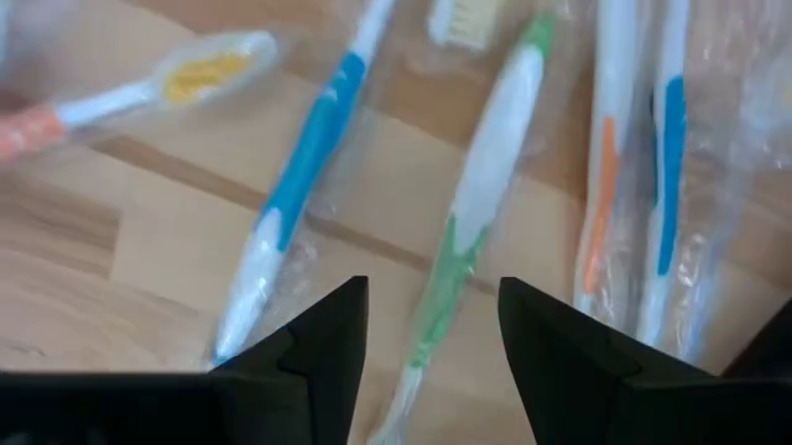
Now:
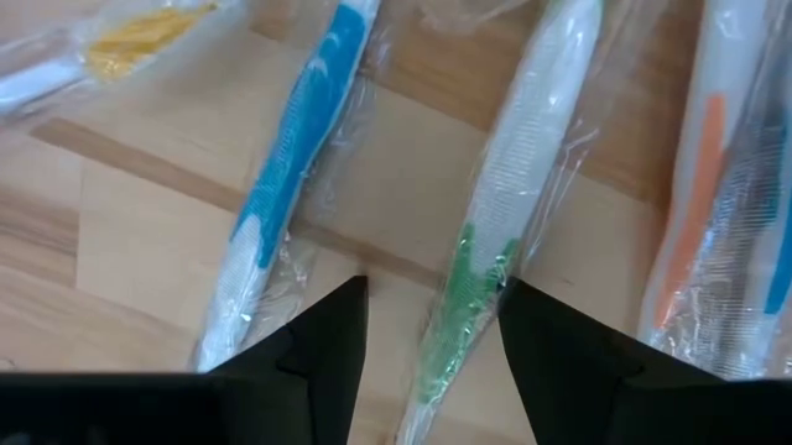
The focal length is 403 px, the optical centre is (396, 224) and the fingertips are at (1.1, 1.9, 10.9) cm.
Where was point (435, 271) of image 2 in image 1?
[420, 255]
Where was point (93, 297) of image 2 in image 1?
[125, 286]
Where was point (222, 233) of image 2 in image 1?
[243, 227]
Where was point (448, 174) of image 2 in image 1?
[428, 178]
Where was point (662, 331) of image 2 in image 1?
[591, 295]
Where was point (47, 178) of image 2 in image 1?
[99, 183]
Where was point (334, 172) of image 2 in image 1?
[339, 176]
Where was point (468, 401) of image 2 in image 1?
[450, 366]
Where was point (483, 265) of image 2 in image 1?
[459, 247]
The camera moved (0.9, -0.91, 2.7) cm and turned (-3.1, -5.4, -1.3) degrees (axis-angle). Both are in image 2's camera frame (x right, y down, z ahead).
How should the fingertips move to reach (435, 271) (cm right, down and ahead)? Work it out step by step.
In image 1: (420, 255)
Lens distortion: small
With the camera's turn undone = (420, 255) rotated by (3.1, 5.4, 1.3) degrees = (458, 234)
Parallax in y = 234 - 271 = -37 px
Pixels from centre = 234 - 224 = 10 px
Depth = (focal length × move down - pixels from centre × move ahead) / parallax = (403 × (-0.91) - 10 × 2.7) / (-37) = (-366.73 - 27) / (-37) = -393.73 / (-37) = 10.6 cm
Right of the camera = (x - centre x) × depth / focal length = (435 - 396) × 10.6 / 403 = 1.0 cm
Down from the camera = (y - centre y) × depth / focal length = (271 - 224) × 10.6 / 403 = 1.2 cm
Offset = (right, down, depth) - fingertips = (1.0, 1.2, 10.6) - (1.1, 1.9, 10.9) = (-0.1, -0.7, -0.3) cm
Between the fingers? yes
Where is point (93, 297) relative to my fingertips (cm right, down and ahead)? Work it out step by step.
In image 1: (125, 286)
Lens distortion: small
With the camera's turn undone = (125, 286) rotated by (3.1, 5.4, 1.3) degrees = (177, 256)
Parallax in x = 177 - 93 = 84 px
Pixels from centre = 177 - 396 = -219 px
Depth = (focal length × move right - pixels from centre × move ahead) / parallax = (403 × 0.9 - (-219) × 2.7) / 84 = (362.7 - (-591.3)) / 84 = 954 / 84 = 11.4 cm
Right of the camera = (x - centre x) × depth / focal length = (93 - 396) × 11.4 / 403 = -8.6 cm
Down from the camera = (y - centre y) × depth / focal length = (297 - 224) × 11.4 / 403 = 2.1 cm
Offset = (right, down, depth) - fingertips = (-8.6, 2.1, 11.4) - (1.1, 1.9, 10.9) = (-9.7, 0.2, 0.5) cm
Between the fingers? no
